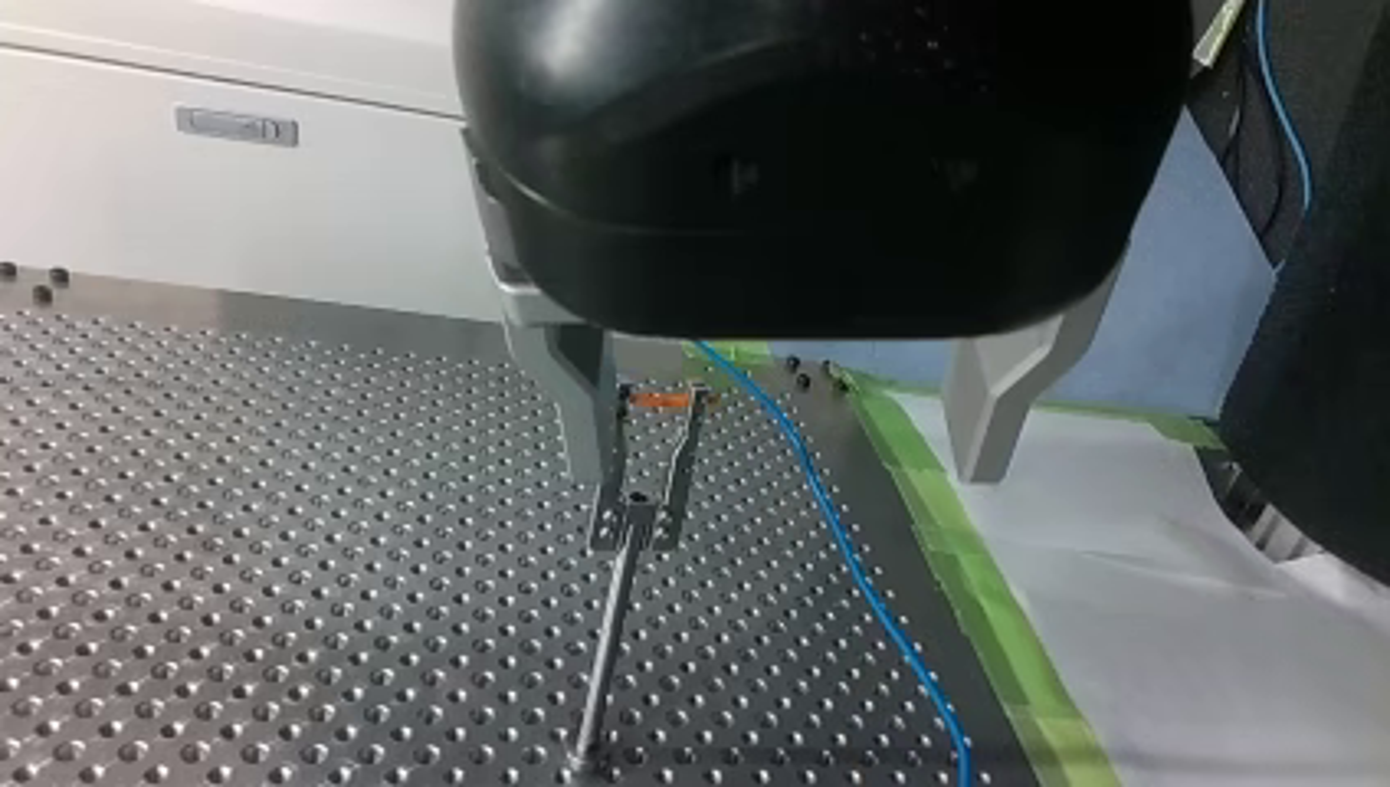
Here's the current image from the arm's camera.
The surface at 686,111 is 0.29 m above the table.
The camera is 0.31 m above the table.
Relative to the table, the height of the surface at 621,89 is 0.29 m.
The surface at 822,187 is 0.29 m above the table.
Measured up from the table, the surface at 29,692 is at 0.00 m.
